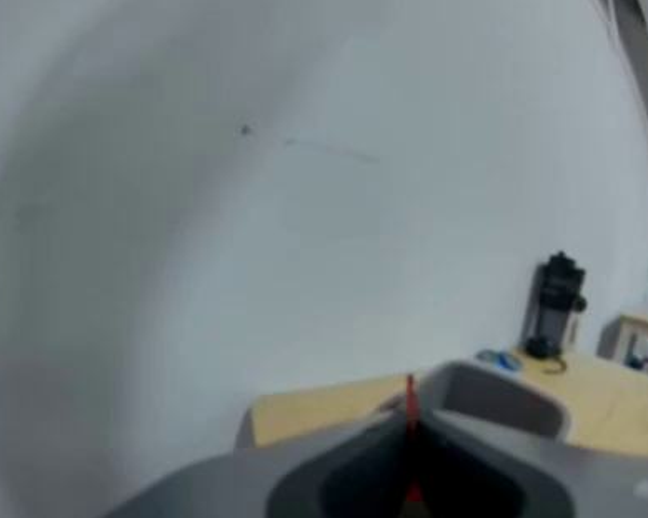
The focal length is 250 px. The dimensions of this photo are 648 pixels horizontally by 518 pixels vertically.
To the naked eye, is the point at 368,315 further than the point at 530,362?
No

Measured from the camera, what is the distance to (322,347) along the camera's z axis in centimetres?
25.5

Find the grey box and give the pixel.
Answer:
(522, 400)

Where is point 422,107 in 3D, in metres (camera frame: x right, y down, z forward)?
(0.103, -0.183, 0.261)

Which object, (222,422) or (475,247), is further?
(475,247)

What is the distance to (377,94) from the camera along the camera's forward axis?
245 mm

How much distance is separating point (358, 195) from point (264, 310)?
0.467 feet

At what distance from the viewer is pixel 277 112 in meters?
0.22

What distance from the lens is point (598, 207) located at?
0.46 meters

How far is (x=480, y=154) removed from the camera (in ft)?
0.96

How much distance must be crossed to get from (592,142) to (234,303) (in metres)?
0.90

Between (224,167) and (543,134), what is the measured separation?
1.729 feet

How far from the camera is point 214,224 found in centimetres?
21.8

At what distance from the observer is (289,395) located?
0.795 feet

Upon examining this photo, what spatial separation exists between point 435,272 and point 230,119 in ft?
0.88

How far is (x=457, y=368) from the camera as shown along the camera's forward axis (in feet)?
0.45

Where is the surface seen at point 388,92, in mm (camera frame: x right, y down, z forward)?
(59, -185, 249)

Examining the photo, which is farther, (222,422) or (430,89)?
(430,89)
